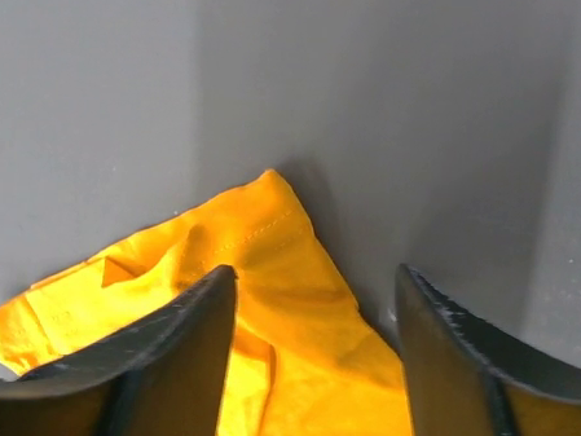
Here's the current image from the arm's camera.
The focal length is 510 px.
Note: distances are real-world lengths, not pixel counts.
Q1. The spot at pixel <203, 86> and the spot at pixel <347, 25>: distance? Reply in plain English.
A1. The straight-line distance between the spot at pixel <203, 86> and the spot at pixel <347, 25> is 4.9 cm.

Q2. From this vantage point, how far off is the spot at pixel <482, 100>? Reply in plain English.
A2. From the viewpoint of this photo, the spot at pixel <482, 100> is 12.7 cm away.

Q3. Depth comparison between the spot at pixel <117, 400> and the spot at pixel <31, 249>: which is farther? Reply in plain English.
A3. In terms of distance to the camera, between the spot at pixel <117, 400> and the spot at pixel <31, 249> the larger belongs to the spot at pixel <31, 249>.

Q4. How far from the camera would you say the spot at pixel <203, 86> is? Reply in plain English.
A4. The depth of the spot at pixel <203, 86> is 15.8 cm.

Q5. Say whether the spot at pixel <514, 7> is located less than 9 cm from the camera that shot this.
A5. nope

Q6. is the spot at pixel <53, 31> closer than 14 cm to the camera
A6. nope

Q7. What depth does the camera see the spot at pixel <347, 25> at? Reply in plain English.
A7. The scene depth at the spot at pixel <347, 25> is 13.6 cm.

